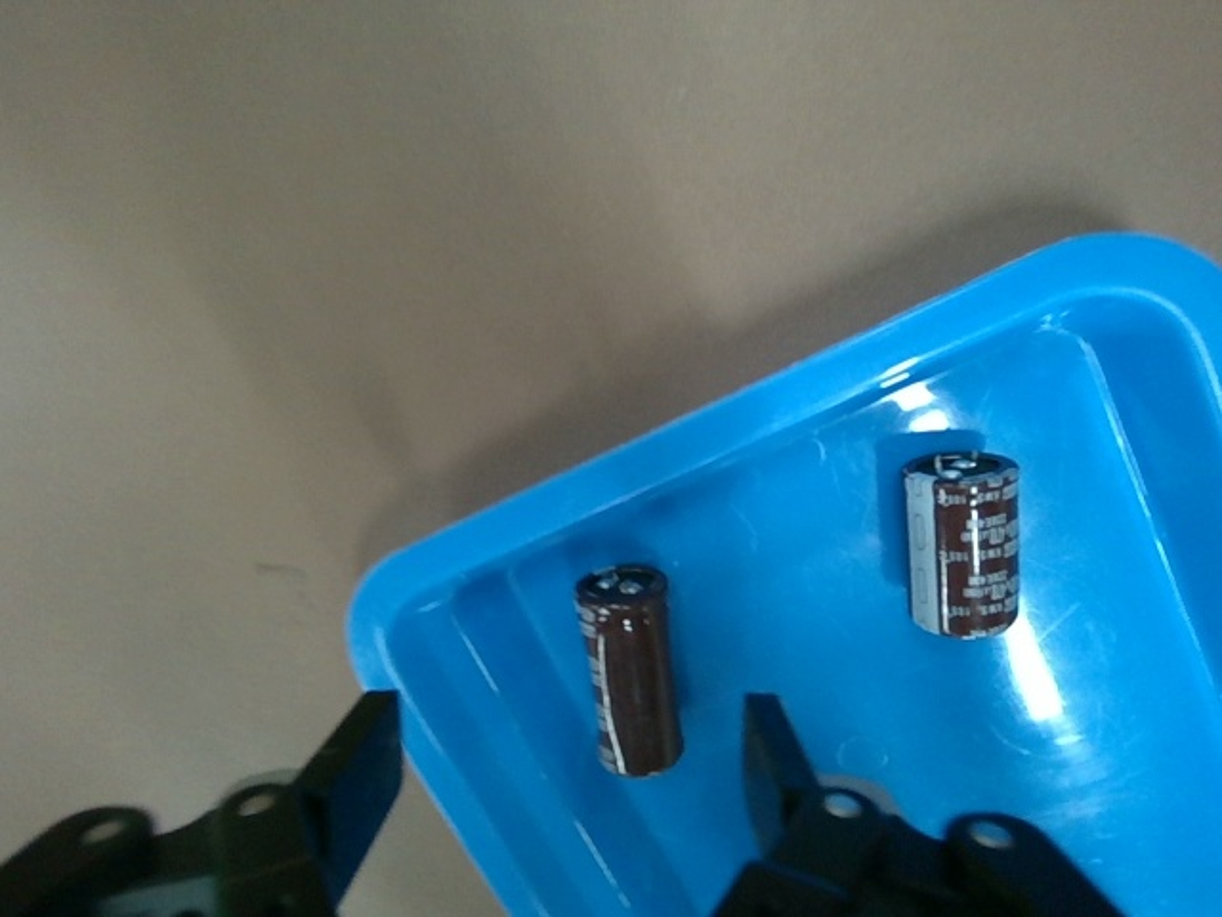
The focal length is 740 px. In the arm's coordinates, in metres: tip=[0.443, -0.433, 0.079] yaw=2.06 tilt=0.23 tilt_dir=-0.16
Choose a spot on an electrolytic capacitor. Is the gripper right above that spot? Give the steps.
Electrolytic capacitor: at (632, 667)
Going straight down, the gripper lands at: (608, 627)
Error right in the image ≈ 0.007 m
Error up in the image ≈ -0.013 m
Image right, in the arm's axes = (cos(yaw), sin(yaw)) = (cos(2.06), sin(2.06)) = (-0.470, 0.883)
Image up, in the arm's axes = (-sin(yaw), cos(yaw)) = (-0.883, -0.470)
Move = error right × image right + error up × image up = 0.007 × (-0.470, 0.883) + (-0.013) × (-0.883, -0.470) = (0.008, 0.012) m
Goal = tip + move = (0.443, -0.433) + (0.008, 0.012) = (0.451, -0.421) m
Length of the move = √(0.008² + 0.012²) = 0.014 m
Lined up (within 0.02 m)? 0.014 < 0.02, so yes
